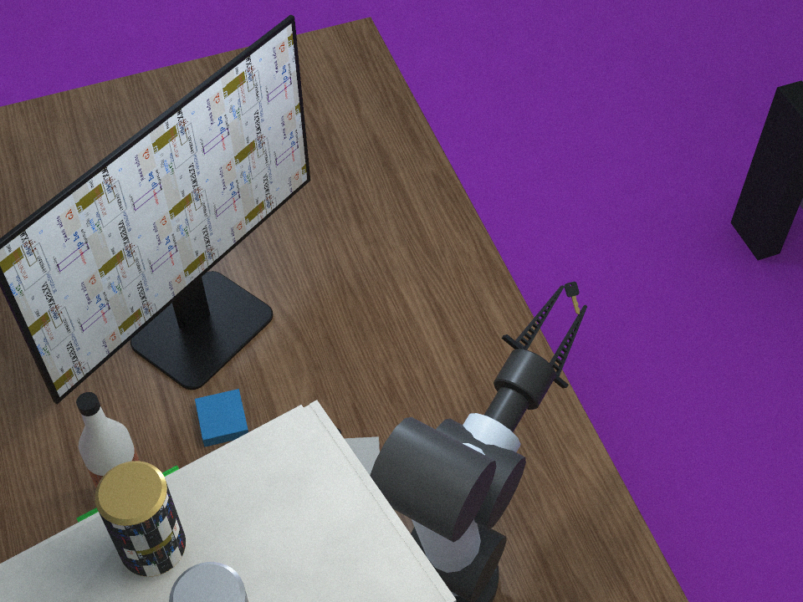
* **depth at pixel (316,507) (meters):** 1.18
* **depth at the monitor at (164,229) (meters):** 1.81
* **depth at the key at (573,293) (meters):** 1.67
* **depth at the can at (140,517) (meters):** 1.04
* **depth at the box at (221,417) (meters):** 1.93
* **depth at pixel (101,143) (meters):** 2.35
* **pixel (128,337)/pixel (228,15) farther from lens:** pixel (228,15)
